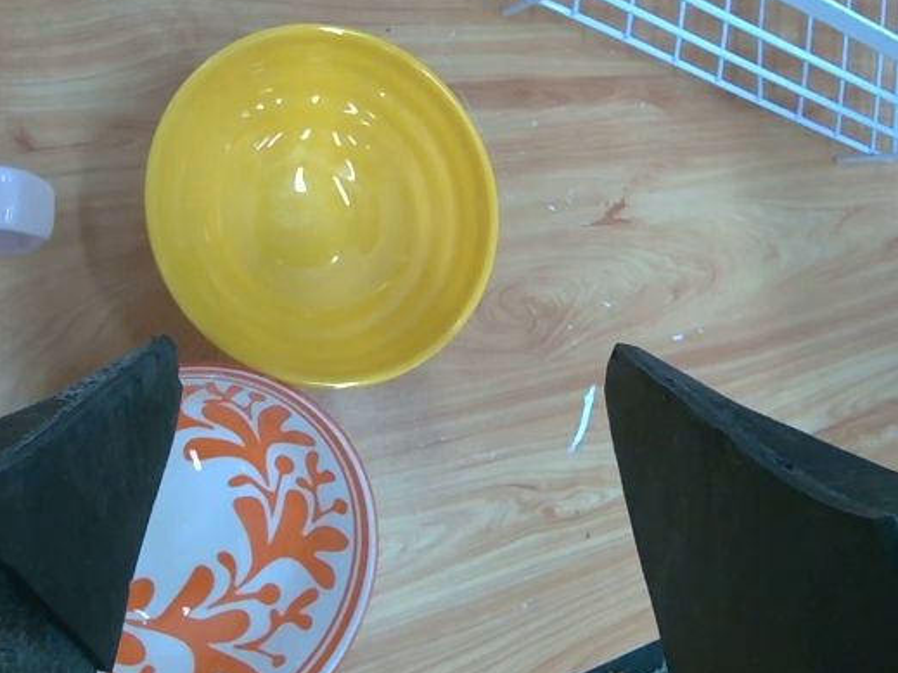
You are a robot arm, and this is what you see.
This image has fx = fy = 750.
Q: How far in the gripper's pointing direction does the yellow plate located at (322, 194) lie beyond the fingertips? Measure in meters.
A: 0.121 m
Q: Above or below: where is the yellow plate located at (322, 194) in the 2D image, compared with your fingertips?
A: above
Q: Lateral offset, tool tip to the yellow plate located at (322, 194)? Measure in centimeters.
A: 2.8 cm to the left
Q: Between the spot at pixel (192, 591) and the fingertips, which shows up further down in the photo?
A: the spot at pixel (192, 591)
